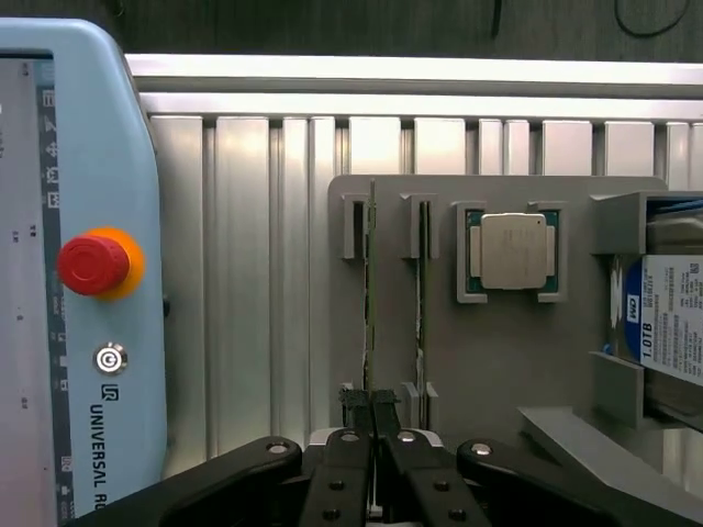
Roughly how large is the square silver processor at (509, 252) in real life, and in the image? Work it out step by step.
Physical span: about 4.3 cm
Edge pixels: (508, 213), (511, 289)
Span in pixels = sqrt((511 - 508)^2 + (289 - 213)^2) = 76 px
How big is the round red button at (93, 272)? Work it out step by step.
Physical span: about 2.8 cm
Edge pixels: (93, 235), (93, 294)
Span in pixels = 294 - 235 = 59 px
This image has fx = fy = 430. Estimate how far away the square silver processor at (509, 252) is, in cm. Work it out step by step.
Depth = focal length * physical span / span in pixels = 430 * 4.3 / 76 = 24.3 cm
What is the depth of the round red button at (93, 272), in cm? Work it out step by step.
Depth = focal length * physical span / span in pixels = 430 * 2.8 / 59 = 20.4 cm
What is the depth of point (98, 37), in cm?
21.6
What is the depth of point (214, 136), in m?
0.262
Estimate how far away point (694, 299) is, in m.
0.196
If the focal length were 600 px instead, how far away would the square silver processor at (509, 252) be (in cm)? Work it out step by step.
Depth = focal length * physical span / span in pixels = 600 * 4.3 / 76 = 33.9 cm
